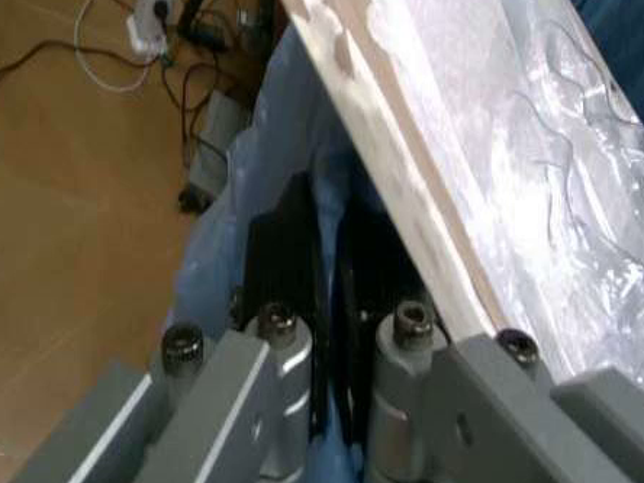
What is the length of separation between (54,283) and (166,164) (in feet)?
1.090

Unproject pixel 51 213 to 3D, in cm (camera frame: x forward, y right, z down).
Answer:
(88.8, -53.9, -4.1)

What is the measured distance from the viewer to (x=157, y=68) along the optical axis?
46.02 inches

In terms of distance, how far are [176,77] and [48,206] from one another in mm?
439

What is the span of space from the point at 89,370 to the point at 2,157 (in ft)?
1.230

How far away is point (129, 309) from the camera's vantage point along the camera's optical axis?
905 millimetres

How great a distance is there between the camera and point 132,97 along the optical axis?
109.4cm

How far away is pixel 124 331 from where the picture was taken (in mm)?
883

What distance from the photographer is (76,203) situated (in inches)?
36.30

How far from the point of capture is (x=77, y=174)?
94.7 cm

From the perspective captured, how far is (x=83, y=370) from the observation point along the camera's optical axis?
0.819 meters

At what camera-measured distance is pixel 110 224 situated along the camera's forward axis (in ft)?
3.106

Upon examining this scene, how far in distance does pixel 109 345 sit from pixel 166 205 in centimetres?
28.0

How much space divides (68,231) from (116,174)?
14.8 centimetres

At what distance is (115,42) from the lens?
112.7cm

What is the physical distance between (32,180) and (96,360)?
0.312 metres

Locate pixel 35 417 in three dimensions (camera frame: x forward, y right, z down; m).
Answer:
(0.753, -0.477, 0.220)

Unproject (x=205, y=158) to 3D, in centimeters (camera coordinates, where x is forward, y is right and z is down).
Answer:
(108.7, -27.6, -14.7)
